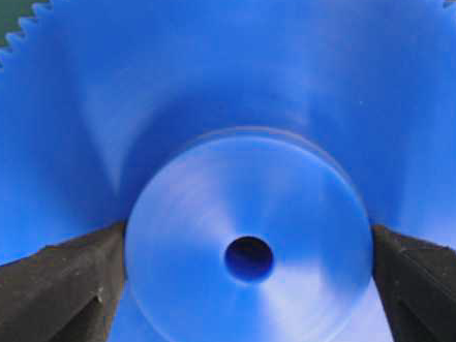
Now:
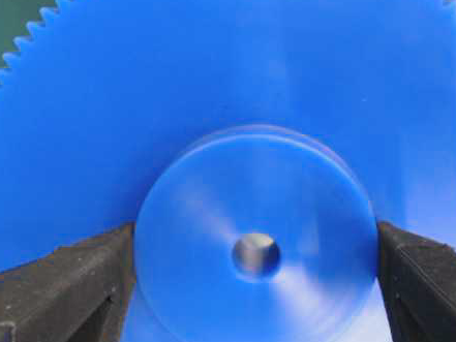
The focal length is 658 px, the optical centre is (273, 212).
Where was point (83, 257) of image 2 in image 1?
moved
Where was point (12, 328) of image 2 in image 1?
on the gripper
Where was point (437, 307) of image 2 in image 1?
on the gripper
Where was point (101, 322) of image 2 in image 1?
on the gripper
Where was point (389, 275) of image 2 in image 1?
on the gripper
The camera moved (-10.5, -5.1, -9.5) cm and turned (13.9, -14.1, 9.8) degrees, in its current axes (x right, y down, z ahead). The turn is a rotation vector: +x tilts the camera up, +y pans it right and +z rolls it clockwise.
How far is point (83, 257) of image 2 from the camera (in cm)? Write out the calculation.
Match in image 1: it moved, so can't triangulate
Depth ≈ 13.3 cm
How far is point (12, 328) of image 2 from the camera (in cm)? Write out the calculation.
Match in image 1: it moves with the camera, so can't triangulate
Depth ≈ 9.9 cm
